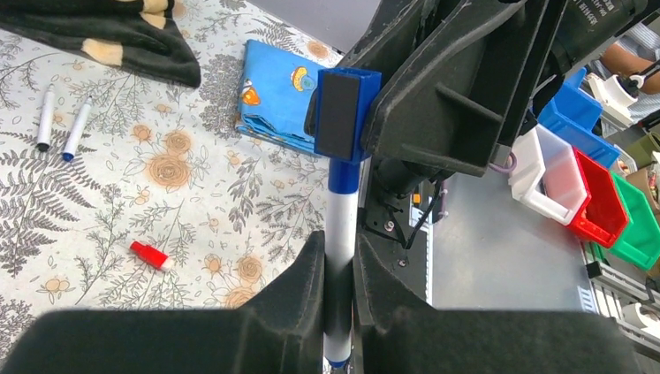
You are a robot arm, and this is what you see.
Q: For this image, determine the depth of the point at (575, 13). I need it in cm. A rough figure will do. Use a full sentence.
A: The distance from the camera to the point at (575, 13) is 20 centimetres.
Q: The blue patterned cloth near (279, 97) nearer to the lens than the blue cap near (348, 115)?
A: No.
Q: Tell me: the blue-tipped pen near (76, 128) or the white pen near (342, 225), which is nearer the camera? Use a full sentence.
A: Looking at the blue-tipped pen near (76, 128) and the white pen near (342, 225), what sits nearer the lens is the white pen.
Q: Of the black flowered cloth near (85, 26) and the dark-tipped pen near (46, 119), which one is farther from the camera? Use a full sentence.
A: Between the black flowered cloth near (85, 26) and the dark-tipped pen near (46, 119), the one that lies farther from the camera is the black flowered cloth.
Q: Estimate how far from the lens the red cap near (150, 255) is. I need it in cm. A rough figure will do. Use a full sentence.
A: Relative to the camera, the red cap near (150, 255) sits at a depth of 37 centimetres.
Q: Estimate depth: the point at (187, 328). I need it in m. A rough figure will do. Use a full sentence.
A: Along the camera's viewing axis, the point at (187, 328) is 0.03 metres out.
